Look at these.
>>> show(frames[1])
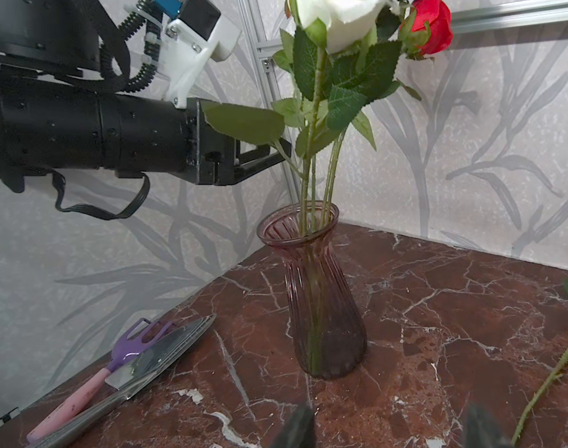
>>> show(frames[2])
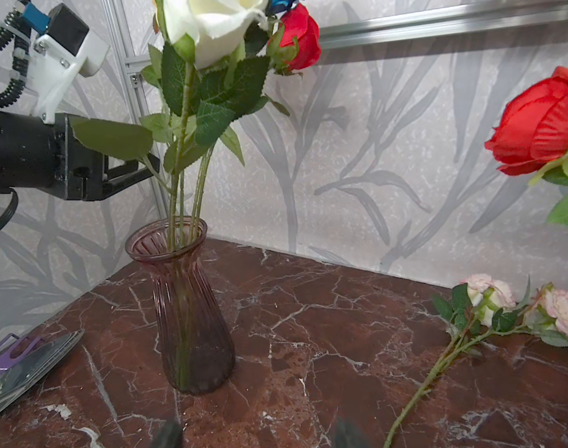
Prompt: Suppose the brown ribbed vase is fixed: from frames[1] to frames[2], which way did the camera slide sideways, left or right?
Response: right

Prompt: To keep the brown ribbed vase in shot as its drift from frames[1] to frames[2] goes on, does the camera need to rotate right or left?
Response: left

